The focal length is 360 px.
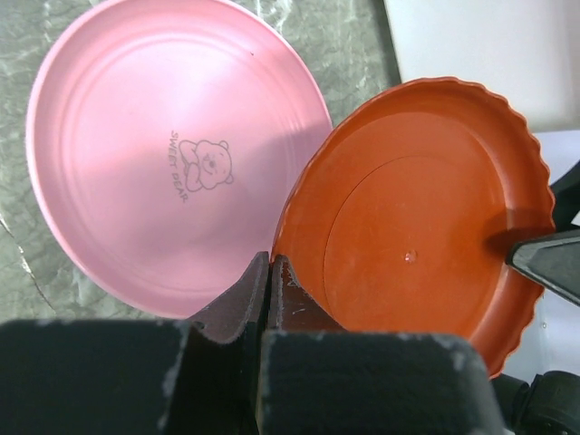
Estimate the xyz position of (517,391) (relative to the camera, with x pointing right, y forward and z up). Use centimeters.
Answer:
(27.3, 41.7, -20.5)

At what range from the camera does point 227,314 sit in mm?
84

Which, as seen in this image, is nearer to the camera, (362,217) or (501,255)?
(362,217)

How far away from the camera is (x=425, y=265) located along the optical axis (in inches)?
7.56

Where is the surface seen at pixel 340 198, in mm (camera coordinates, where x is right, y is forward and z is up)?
(24, 164, 10)

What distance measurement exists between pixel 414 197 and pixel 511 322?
101 mm

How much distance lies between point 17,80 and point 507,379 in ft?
1.82

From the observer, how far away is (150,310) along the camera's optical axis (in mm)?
215

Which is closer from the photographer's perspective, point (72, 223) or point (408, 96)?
point (408, 96)

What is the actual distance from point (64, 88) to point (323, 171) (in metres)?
0.14

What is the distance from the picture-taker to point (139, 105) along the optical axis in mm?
211

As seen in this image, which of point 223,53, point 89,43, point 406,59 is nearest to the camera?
point 89,43

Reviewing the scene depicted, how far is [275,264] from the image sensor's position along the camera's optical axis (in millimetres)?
128

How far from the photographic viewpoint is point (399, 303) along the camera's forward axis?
19.0 cm

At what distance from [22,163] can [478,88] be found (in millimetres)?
228

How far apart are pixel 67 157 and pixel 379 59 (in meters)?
0.29

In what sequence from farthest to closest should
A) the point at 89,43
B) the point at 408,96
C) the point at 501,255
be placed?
the point at 501,255
the point at 89,43
the point at 408,96

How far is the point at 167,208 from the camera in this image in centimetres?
22.4

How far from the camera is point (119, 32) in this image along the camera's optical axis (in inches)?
7.69

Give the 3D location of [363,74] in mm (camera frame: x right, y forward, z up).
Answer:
(72, 339, 139)

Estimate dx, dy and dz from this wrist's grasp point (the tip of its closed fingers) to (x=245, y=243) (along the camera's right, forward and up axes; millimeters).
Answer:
(-26, 113, 0)

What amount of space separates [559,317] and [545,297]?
4.3 cm

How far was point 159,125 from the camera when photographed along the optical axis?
21.9 centimetres

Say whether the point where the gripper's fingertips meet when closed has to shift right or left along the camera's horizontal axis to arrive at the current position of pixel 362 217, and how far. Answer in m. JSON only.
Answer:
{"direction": "right", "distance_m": 0.042}

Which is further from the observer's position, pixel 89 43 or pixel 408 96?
pixel 89 43

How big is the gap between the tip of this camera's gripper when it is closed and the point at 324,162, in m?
0.05

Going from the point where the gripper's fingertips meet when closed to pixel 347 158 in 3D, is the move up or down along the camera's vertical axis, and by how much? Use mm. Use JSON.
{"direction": "up", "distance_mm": 46}
